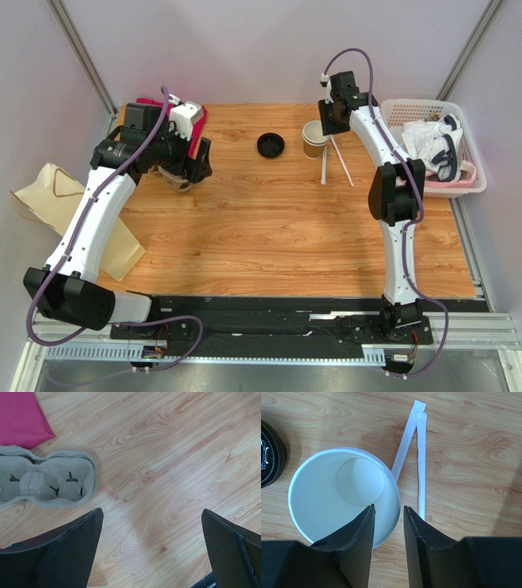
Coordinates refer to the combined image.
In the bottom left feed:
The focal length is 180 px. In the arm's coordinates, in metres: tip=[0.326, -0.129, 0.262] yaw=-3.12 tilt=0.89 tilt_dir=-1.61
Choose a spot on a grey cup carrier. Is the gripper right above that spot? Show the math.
Grey cup carrier: pixel (33, 479)
Spot straight below the gripper: (143, 501)
Error right in the picture ≈ -0.195 m
Error up in the picture ≈ 0.040 m
Picture right, in the arm's axes = (cos(yaw), sin(yaw)) = (cos(-3.12), sin(-3.12)) = (-1.000, -0.022)
Picture up, in the arm's axes = (-sin(yaw), cos(yaw)) = (0.022, -1.000)
Move = error right × picture right + error up × picture up = -0.195 × (-1.000, -0.022) + 0.040 × (0.022, -1.000) = (0.196, -0.036) m
Target = tip + move = (0.326, -0.129) + (0.196, -0.036) = (0.522, -0.165) m
Distance to move = √(0.196² + (-0.036)²) = 0.199 m
Lined up (within 0.02 m)? 0.199 ≥ 0.02, so no
